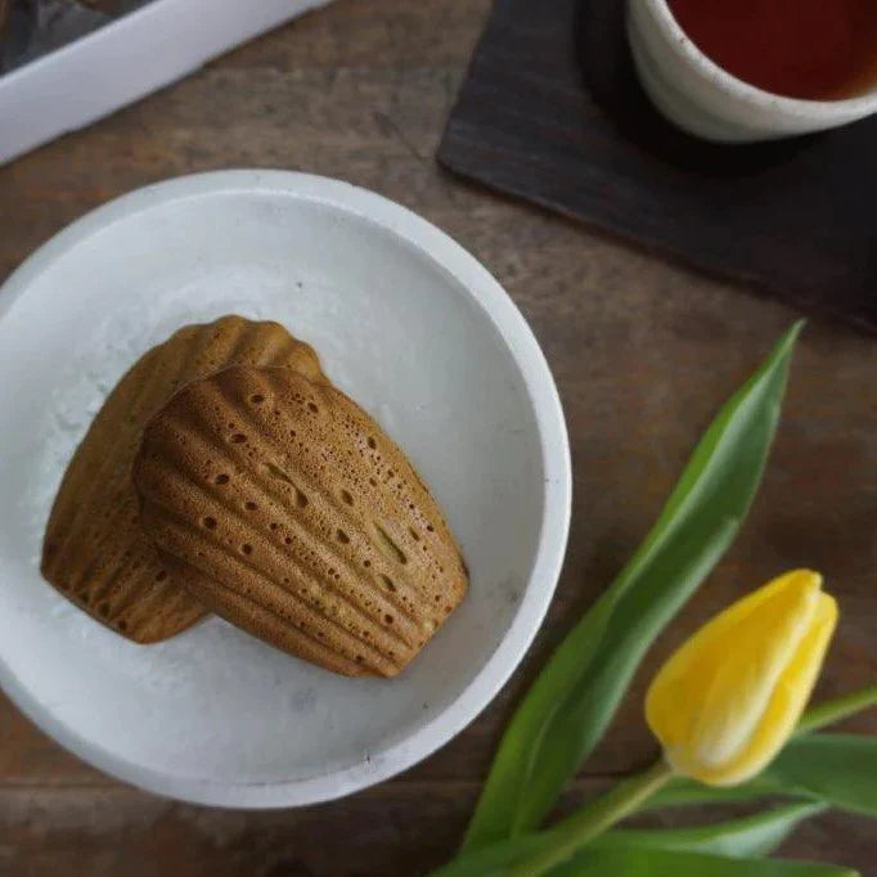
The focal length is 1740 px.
Input: Estimate the actual length of the golden brown crust at <298, 520>. [inches] Number only.
Output: 3.2
Input: Estimate the actual length of the yellow tulip. [inches] Number only.
Output: 1.8
Input: What's the camera's distance to the yellow tulip in inches? Number only.
Output: 12.8
Input: will need to grip the golden brown crust at <298, 520>, how wide is it
[inches] Number only.
Output: 2.3
Input: depth of the green leaf at <634, 612>
[inches] Number only.
Output: 17.2
Input: Looking at this photo, what's the depth of the golden brown crust at <298, 520> in inches? Number only.
Output: 16.0
